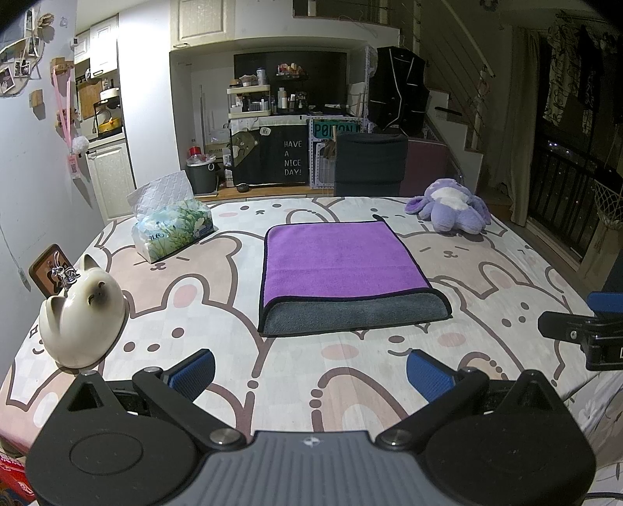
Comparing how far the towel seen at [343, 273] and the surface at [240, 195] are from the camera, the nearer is the towel seen at [343, 273].
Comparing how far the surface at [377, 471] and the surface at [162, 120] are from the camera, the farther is the surface at [162, 120].
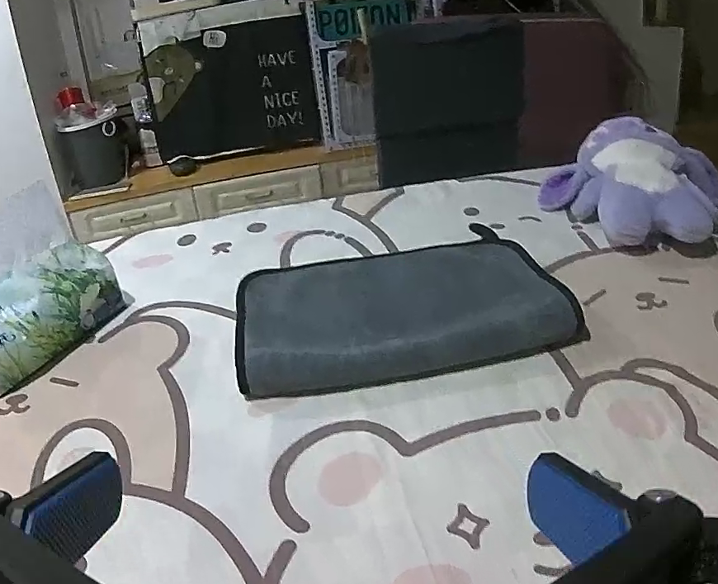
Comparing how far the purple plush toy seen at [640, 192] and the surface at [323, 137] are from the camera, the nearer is the purple plush toy seen at [640, 192].
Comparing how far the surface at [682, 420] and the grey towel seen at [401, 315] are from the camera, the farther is the grey towel seen at [401, 315].
